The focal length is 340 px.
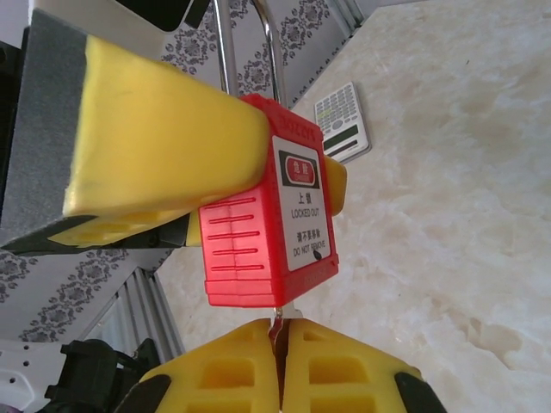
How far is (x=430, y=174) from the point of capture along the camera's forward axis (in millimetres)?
396

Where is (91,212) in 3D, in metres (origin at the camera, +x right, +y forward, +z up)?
(-0.036, 0.065, 0.000)

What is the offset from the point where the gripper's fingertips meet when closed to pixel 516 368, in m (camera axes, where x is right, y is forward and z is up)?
(0.183, 0.161, -0.085)

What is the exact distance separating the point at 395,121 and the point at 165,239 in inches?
16.89

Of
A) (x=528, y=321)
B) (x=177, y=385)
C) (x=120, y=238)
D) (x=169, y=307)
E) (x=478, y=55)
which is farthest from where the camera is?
(x=169, y=307)

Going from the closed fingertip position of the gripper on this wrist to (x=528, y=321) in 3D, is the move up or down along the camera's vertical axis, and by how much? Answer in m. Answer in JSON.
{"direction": "down", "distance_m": 0.053}

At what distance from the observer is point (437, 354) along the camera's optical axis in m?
0.293

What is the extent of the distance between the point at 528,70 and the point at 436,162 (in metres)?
0.146

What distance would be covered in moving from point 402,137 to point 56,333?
77.0cm

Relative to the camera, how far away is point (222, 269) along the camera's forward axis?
76 mm

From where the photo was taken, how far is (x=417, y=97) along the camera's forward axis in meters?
0.476

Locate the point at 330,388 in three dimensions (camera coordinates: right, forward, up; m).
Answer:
(0.010, 0.060, -0.032)

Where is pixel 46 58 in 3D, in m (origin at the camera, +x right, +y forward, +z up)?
(-0.051, 0.074, 0.034)

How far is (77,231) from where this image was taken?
80mm

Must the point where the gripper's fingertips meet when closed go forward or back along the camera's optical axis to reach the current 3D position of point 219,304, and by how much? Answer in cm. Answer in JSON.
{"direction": "back", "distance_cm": 1.7}

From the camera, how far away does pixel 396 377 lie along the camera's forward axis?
63 mm

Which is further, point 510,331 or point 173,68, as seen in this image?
point 510,331

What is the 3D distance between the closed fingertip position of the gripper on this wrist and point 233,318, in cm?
40.1

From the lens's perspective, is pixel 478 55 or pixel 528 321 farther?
pixel 478 55

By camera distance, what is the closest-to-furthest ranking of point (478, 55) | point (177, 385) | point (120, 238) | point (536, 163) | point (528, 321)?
point (177, 385) < point (120, 238) < point (528, 321) < point (536, 163) < point (478, 55)

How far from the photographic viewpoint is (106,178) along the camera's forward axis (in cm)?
6.3

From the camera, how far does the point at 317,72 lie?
0.779 meters

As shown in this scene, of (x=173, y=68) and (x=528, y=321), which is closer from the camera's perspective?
(x=173, y=68)

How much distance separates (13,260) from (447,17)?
859mm

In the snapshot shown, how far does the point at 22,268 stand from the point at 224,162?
29.22 inches

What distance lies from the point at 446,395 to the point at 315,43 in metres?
0.711

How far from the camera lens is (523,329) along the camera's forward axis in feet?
0.868
